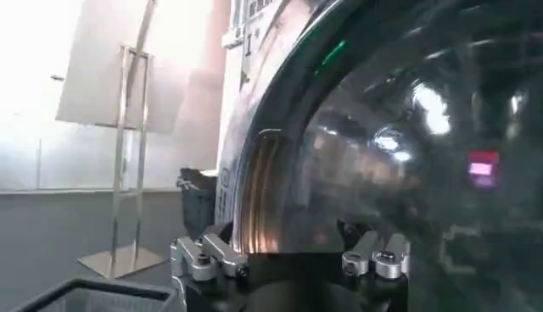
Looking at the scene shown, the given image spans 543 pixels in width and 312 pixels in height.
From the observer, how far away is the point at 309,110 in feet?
1.03

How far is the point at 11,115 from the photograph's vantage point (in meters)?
2.38

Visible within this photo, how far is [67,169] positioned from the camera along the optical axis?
2649 millimetres

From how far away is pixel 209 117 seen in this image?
337.5cm

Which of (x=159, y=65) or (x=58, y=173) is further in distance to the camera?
(x=58, y=173)

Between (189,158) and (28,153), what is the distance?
57.09 inches

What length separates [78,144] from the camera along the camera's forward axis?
267.7 centimetres

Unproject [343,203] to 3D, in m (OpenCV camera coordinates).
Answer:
(0.083, 0.052, 0.344)

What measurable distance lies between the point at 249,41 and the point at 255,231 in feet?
0.87

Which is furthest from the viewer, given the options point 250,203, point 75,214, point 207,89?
point 207,89

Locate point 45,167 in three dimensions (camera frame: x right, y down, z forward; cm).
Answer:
(-211.2, 5.5, 255.6)

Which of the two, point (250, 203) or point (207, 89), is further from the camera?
point (207, 89)

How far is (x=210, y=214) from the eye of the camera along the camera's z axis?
1607 millimetres

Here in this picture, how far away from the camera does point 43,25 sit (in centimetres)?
244.3

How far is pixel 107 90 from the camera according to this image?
4.173 feet

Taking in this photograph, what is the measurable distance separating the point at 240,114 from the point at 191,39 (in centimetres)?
140.7

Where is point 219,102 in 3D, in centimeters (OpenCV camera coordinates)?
(-67.5, -72.0, 341.4)

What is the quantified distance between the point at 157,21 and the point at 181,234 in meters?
1.30

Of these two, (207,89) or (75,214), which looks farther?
(207,89)

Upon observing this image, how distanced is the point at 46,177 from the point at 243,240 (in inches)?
119.92

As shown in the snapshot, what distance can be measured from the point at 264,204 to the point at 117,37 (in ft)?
4.17

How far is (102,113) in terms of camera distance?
128.4 cm

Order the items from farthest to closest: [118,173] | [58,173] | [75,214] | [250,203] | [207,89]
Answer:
[207,89] → [58,173] → [75,214] → [118,173] → [250,203]
